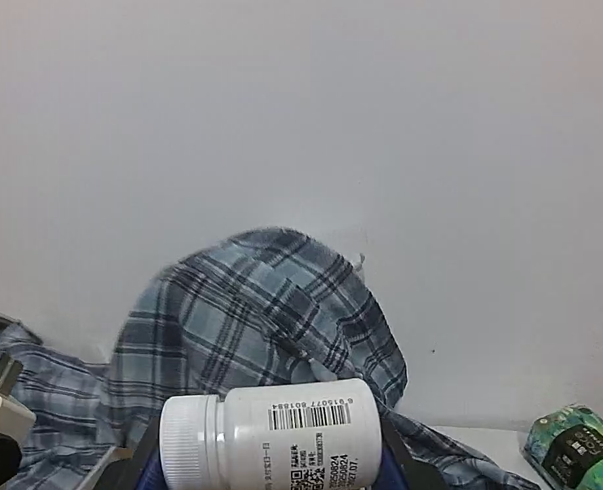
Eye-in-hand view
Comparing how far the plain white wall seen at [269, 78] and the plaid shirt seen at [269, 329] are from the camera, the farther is the plain white wall.
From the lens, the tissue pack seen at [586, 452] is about 28.6 centimeters away.
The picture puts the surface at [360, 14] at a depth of 36.0 centimeters.
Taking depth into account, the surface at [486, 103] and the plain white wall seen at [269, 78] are 21.7 centimeters apart.
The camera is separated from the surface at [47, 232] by 46.1 centimeters.
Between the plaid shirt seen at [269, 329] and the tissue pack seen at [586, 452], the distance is 33.7 centimeters.
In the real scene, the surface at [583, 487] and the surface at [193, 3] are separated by 62.7 centimeters, point to point.
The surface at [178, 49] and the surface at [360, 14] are 19.2 centimeters apart.
